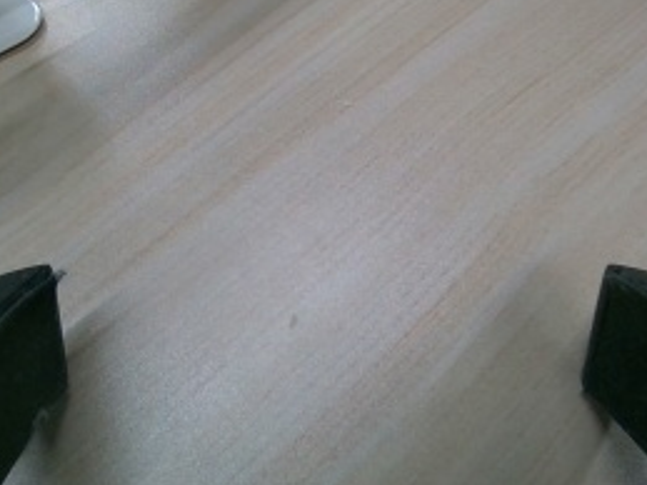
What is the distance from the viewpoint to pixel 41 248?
10.6 cm

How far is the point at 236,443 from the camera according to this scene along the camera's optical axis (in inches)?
3.66

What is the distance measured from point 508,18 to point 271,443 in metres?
0.123

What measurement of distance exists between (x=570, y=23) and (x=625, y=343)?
0.100 m

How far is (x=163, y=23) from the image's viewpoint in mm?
138

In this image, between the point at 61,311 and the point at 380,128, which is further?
the point at 380,128

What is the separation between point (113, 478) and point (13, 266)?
47mm

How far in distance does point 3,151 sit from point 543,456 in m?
0.126

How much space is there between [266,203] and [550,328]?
62 millimetres

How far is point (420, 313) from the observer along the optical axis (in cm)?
10.8

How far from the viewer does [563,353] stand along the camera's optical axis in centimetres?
10.7

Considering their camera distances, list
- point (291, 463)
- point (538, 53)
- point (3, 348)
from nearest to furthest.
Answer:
point (3, 348)
point (291, 463)
point (538, 53)

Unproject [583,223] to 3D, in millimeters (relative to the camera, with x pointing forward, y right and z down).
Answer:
(121, 55, -4)

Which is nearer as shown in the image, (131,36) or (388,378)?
(388,378)

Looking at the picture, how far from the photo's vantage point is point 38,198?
111mm

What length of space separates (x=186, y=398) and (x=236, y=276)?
0.026 m

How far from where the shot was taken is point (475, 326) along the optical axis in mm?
108

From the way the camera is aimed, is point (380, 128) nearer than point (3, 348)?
No

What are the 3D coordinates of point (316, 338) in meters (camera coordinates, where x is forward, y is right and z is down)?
(0.103, -0.002, 0.018)

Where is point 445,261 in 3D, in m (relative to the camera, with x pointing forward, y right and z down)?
(0.113, 0.025, 0.004)

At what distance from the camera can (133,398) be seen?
0.310ft

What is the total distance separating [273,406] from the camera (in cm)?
9.7

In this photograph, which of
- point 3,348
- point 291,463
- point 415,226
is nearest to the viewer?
point 3,348
